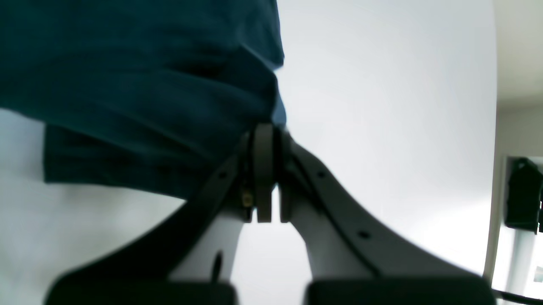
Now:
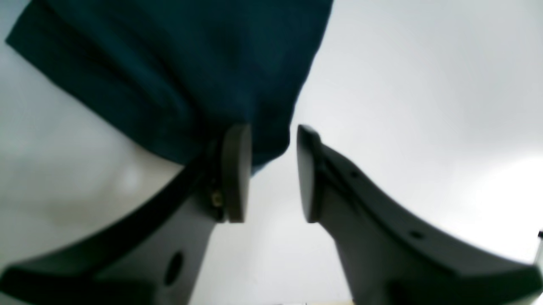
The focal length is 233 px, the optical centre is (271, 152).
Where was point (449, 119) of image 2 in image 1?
[376, 210]
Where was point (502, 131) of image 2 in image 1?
[424, 214]
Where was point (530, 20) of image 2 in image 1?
[436, 125]
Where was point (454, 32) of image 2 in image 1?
[372, 143]
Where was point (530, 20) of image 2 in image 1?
[435, 124]
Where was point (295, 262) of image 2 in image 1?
out of view
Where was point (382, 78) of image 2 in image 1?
hidden
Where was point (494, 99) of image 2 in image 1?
[414, 189]
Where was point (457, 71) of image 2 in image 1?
[379, 171]
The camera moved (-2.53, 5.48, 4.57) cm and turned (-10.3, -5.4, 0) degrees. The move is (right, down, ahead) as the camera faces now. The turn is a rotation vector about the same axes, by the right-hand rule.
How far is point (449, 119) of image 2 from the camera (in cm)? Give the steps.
Match in image 1: (376, 210)
Lens distortion: small
Corrected for the turn = (376, 210) rotated by (10.3, 5.4, 0) degrees = (400, 169)
Shift in y = 169 - 119 = 50 px
Pixels from centre = 169 - 152 = 17 px
Depth = (focal length * move down - pixels from centre * move ahead) / shift = (233 * 5.48 - 17 * 4.57) / 50 = (1276.84 - 77.69) / 50 = 1199.15 / 50 = 24.0 cm
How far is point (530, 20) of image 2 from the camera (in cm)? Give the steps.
Match in image 1: (435, 124)
Lens distortion: too large to triangulate
Depth ≈ 26.8 cm
